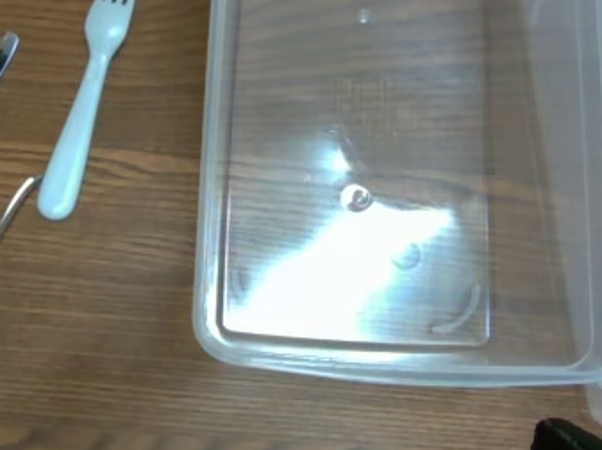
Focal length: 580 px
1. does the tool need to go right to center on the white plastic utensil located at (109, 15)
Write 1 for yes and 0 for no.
0
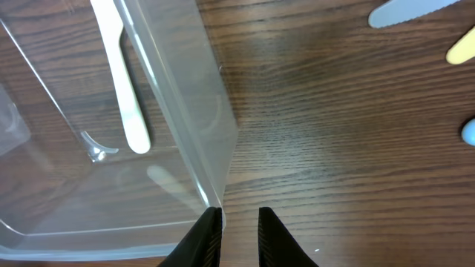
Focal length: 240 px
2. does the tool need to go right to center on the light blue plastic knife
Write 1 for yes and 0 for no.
1
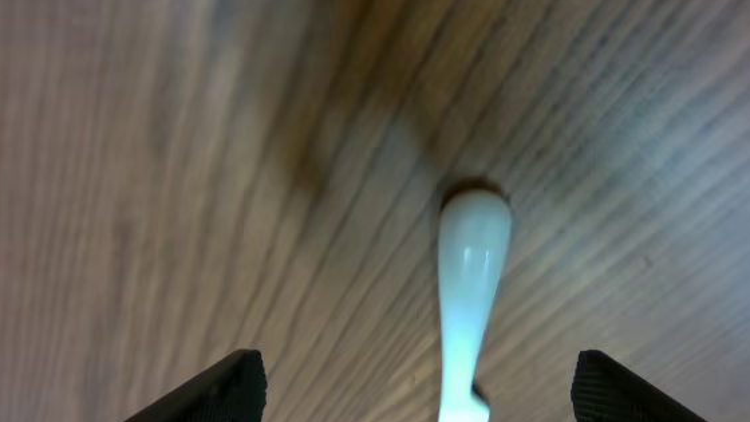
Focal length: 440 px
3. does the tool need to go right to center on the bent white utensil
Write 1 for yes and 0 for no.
1
